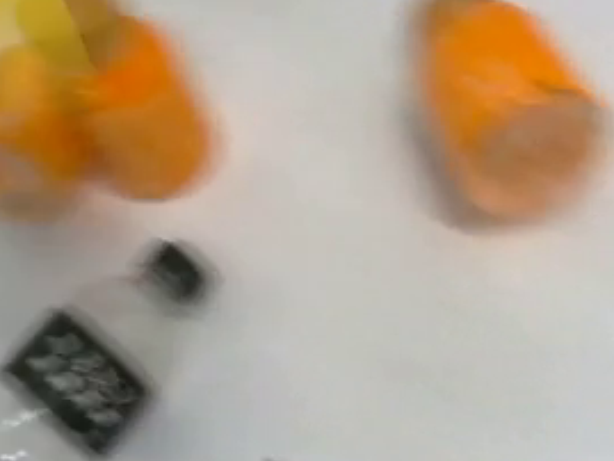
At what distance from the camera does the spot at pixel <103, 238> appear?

0.473 metres

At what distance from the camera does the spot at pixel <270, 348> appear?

0.420 metres

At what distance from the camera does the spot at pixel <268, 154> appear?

0.476 metres

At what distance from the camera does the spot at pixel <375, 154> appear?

0.462 metres

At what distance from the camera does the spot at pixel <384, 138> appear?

0.465 metres

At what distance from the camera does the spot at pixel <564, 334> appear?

0.394 metres

